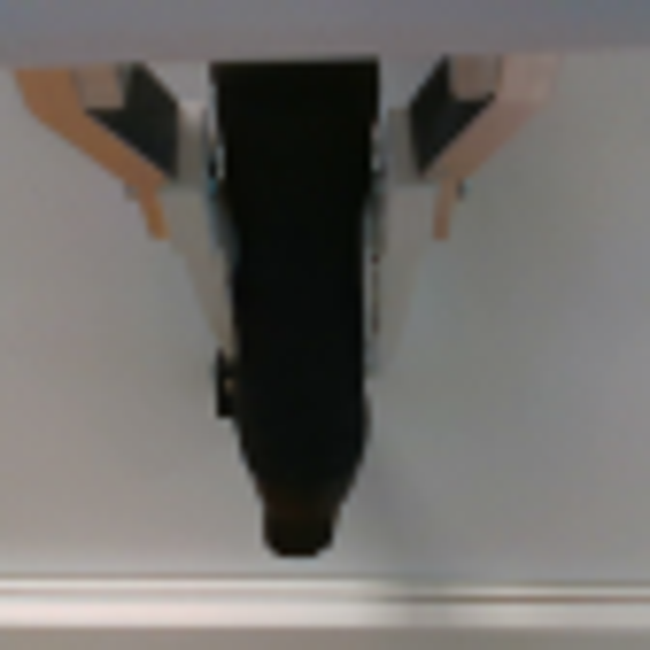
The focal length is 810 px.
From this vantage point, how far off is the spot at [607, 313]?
29.5 cm.
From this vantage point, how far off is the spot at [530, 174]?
27.2 cm.
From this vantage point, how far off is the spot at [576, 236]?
28.1 cm.
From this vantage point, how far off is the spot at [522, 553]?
34.4 cm.
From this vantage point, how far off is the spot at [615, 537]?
33.8 cm.
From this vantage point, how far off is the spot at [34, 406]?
33.3 cm.
